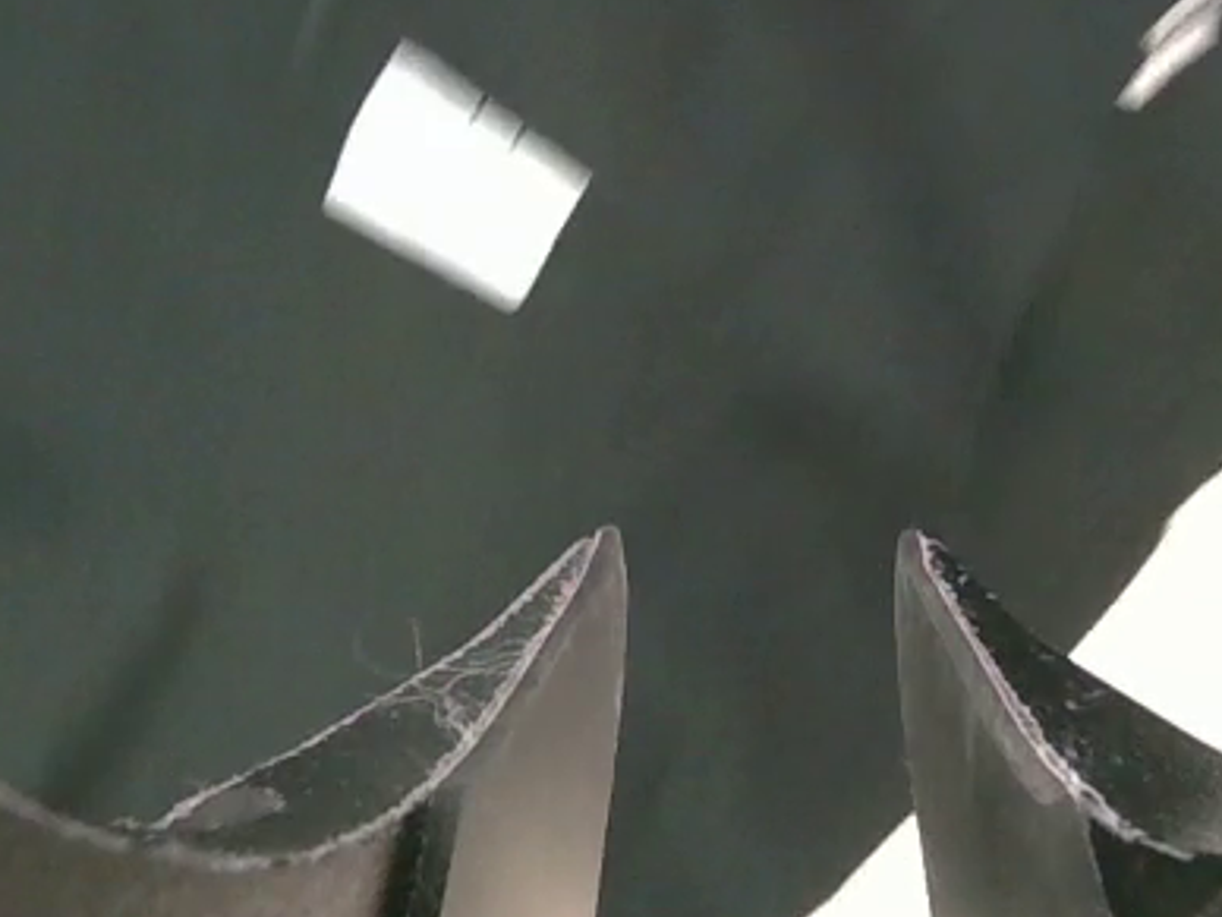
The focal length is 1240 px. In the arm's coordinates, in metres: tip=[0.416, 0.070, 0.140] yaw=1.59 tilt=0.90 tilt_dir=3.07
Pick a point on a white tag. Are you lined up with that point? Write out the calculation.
White tag: pixel (445, 181)
Going straight down, the gripper lands at: (696, 518)
Error right in the picture: about -0.055 m
Error up in the picture: about 0.074 m
Picture right, in the arm's axes = (cos(yaw), sin(yaw)) = (cos(1.59), sin(1.59)) = (-0.019, 1.000)
Picture up, in the arm's axes = (-sin(yaw), cos(yaw)) = (-1.000, -0.019)
Move = error right * picture right + error up * picture up = -0.055 * (-0.019, 1.000) + 0.074 * (-1.000, -0.019) = (-0.073, -0.056) m
Goal = tip + move = (0.416, 0.070) + (-0.073, -0.056) = (0.343, 0.014) m
Length of the move = sqrt((-0.073)^2 + (-0.056)^2) = 0.092 m
Lined up (within 0.02 m)? 0.092 >= 0.02, so no
